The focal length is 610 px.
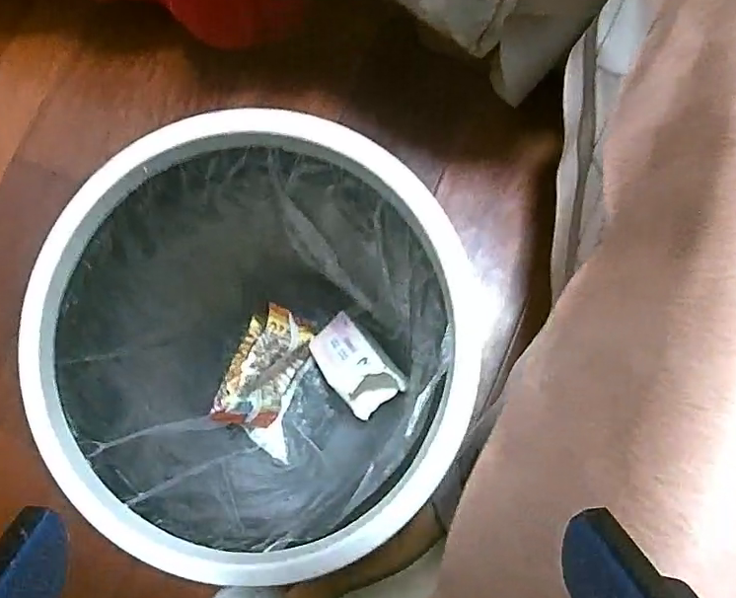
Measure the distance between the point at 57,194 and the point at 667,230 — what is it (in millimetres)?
634

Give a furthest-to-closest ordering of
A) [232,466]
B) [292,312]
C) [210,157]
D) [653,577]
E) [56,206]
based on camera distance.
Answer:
[56,206]
[292,312]
[232,466]
[210,157]
[653,577]

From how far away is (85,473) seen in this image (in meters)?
0.295

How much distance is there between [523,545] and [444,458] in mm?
105

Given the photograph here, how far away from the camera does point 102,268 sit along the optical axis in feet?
1.128

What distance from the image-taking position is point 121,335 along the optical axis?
15.05 inches

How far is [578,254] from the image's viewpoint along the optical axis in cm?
35.7

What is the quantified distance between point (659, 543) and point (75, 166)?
67.5 cm

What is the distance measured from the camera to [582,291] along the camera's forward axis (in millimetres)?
231

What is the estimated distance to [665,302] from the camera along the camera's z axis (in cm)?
16.0

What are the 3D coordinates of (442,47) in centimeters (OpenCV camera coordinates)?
(8.3, -27.0, 61.6)

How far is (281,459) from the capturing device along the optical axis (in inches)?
20.94

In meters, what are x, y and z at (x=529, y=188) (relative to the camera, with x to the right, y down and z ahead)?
(0.161, -0.110, 0.588)

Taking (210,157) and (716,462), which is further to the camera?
(210,157)

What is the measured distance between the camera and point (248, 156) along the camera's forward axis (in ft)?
1.101

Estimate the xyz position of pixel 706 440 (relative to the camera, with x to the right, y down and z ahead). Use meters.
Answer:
(0.081, 0.032, 0.126)

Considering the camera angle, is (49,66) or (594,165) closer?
(594,165)

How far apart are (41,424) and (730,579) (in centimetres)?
31.7

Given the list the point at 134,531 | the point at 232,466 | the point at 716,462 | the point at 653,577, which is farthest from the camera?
the point at 232,466

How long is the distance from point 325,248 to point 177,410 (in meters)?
0.169

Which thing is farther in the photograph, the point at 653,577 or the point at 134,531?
the point at 134,531

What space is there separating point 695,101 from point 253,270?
1.184 feet

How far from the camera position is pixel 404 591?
0.910 feet
